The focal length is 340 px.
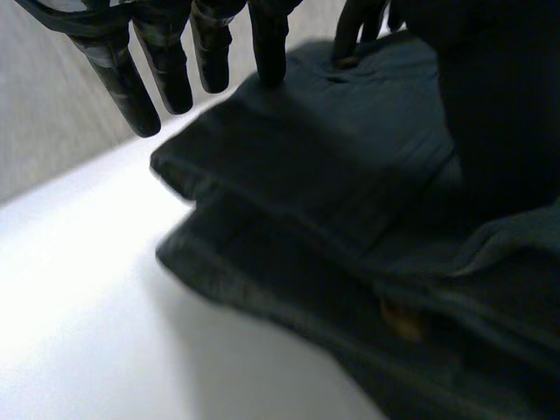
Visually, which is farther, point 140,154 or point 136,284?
point 140,154

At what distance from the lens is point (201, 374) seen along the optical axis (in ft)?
0.773

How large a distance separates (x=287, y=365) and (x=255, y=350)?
1.01 inches

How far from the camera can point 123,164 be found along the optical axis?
493 mm

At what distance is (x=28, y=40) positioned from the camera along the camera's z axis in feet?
1.499

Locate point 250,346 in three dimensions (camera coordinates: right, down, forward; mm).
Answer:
(-22, 96, 247)

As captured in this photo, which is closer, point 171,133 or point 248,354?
point 248,354

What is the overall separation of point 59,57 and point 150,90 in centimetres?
12.9

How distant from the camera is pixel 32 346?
271 mm

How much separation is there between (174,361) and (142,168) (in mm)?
310

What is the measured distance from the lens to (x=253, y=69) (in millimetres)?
657

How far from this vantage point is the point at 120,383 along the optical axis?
0.237m

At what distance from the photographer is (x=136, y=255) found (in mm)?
338

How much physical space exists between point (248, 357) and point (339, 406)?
0.070 meters

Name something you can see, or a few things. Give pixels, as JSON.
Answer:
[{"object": "shorts", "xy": [332, 193]}]

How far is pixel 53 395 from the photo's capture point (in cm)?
23.7

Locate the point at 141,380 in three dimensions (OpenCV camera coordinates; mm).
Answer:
(-97, 117, 237)

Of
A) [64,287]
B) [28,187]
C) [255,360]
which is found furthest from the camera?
[28,187]
